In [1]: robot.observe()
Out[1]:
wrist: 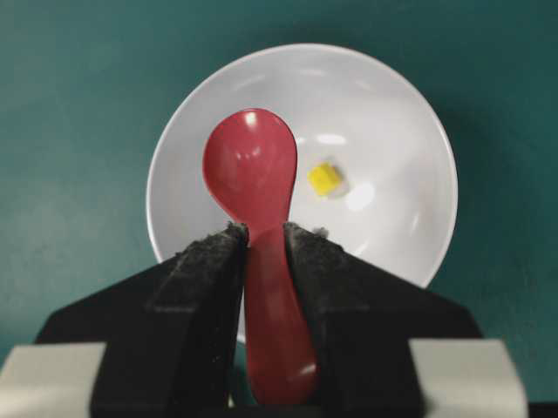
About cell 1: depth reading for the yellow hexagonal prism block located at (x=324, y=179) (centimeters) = 31.7
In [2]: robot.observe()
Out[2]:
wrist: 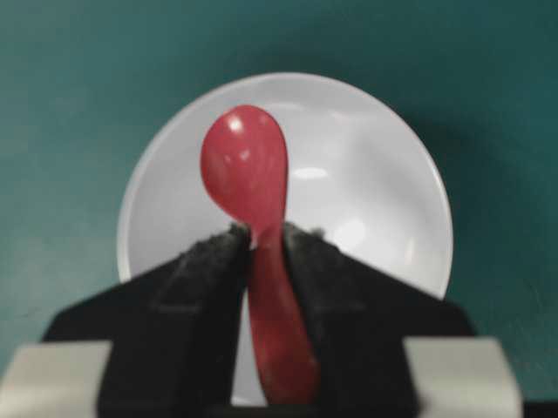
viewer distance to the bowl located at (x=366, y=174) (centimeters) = 28.4
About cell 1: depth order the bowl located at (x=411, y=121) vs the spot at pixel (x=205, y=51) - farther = spot at pixel (x=205, y=51)
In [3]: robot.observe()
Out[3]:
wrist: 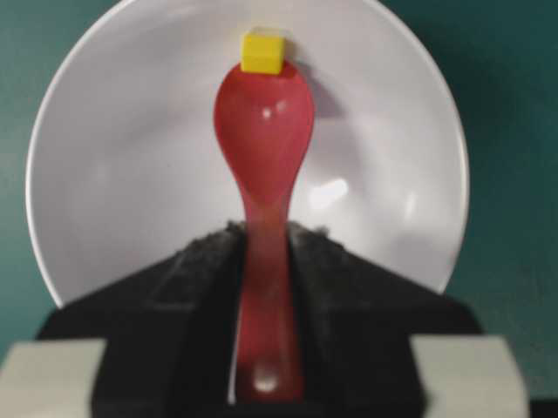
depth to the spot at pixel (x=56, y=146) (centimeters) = 20.5
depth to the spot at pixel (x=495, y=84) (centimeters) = 23.7
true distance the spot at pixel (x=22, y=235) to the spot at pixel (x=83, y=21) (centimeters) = 10.5
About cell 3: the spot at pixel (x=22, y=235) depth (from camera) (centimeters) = 27.2
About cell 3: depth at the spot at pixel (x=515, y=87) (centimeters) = 23.6
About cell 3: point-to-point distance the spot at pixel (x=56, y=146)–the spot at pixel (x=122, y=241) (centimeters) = 4.7
